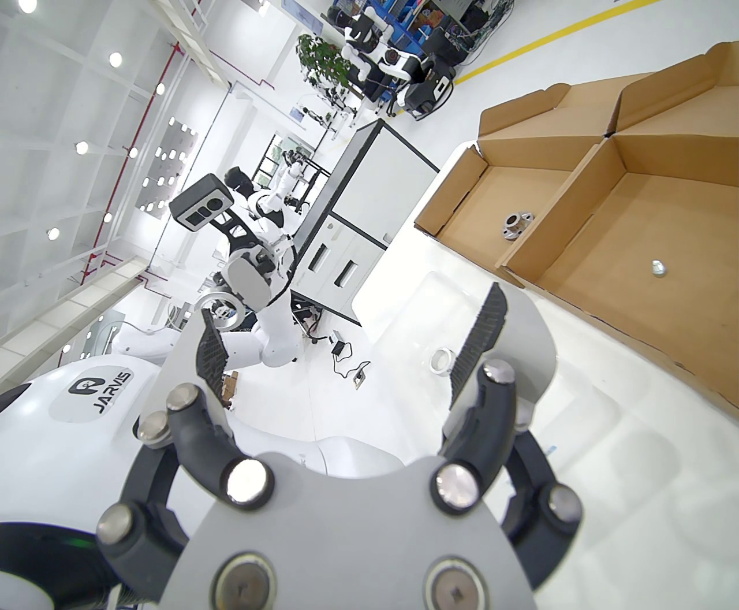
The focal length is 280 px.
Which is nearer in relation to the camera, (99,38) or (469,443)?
(469,443)

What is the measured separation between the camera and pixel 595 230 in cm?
35.6

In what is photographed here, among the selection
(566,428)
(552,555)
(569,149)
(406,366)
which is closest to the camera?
(552,555)

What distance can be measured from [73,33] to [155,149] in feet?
6.270

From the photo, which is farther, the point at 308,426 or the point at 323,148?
the point at 323,148

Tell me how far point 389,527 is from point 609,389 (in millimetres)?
352

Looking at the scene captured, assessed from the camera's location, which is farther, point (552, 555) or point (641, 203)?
point (641, 203)

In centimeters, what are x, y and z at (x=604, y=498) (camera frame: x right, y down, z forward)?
(24.2, 19.1, 23.9)

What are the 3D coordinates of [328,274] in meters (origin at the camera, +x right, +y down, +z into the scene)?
(-0.101, -0.090, 1.053)

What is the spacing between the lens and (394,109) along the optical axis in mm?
3471

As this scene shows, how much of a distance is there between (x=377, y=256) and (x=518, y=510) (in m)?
1.052

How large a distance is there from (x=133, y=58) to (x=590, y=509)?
5696 mm

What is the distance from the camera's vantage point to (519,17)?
230.1 centimetres

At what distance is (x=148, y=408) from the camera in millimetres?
79

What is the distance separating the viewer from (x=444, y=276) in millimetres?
584

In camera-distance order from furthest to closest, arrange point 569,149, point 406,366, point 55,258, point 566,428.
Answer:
1. point 55,258
2. point 406,366
3. point 569,149
4. point 566,428

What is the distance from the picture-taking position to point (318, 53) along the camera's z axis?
294.3 cm

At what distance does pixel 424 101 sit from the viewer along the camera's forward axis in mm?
2569

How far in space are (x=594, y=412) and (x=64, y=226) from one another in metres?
5.800

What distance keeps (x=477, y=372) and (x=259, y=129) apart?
16.646 ft

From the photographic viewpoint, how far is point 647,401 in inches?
9.56

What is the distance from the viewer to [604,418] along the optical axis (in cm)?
26.7

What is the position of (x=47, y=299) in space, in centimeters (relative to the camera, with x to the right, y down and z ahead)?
(-475.8, 0.8, 411.4)
